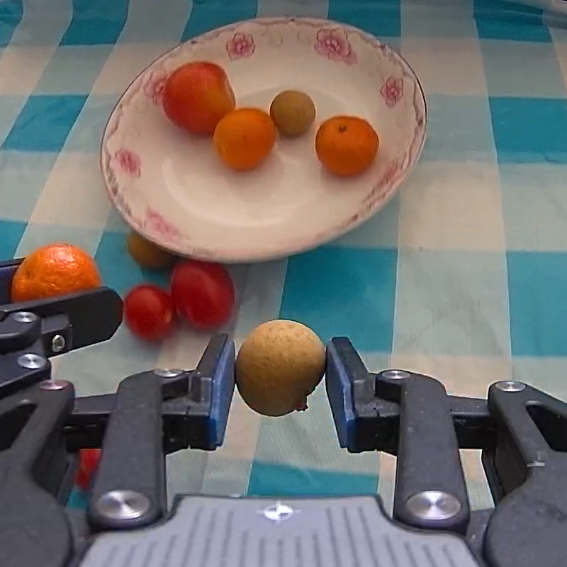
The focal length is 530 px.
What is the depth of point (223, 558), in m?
0.048
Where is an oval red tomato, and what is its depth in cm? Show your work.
Position in the image: (203, 291)
Endpoints: (203, 262), (203, 329)
Apparent size = 329 - 262 = 67 px
Physical size ≈ 3.2 cm
Distance = focal length · physical size / apparent size = 530 · 3.2 / 67 = 25.3 cm
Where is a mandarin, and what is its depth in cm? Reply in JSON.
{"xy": [57, 269], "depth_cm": 16.8}
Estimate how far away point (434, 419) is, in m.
0.079
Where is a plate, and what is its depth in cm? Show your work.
Position in the image: (167, 183)
Endpoints: (108, 191), (420, 87)
Apparent size = √((420 - 108)² + (191 - 87)²) = 329 px
Physical size ≈ 18.0 cm
Distance = focal length · physical size / apparent size = 530 · 18.0 / 329 = 29.0 cm
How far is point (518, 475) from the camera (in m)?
0.066
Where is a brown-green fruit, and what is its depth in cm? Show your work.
Position in the image: (293, 112)
Endpoints: (283, 91), (303, 132)
Apparent size = √((303 - 283)² + (132 - 91)²) = 46 px
Physical size ≈ 2.6 cm
Distance = focal length · physical size / apparent size = 530 · 2.6 / 46 = 30.0 cm
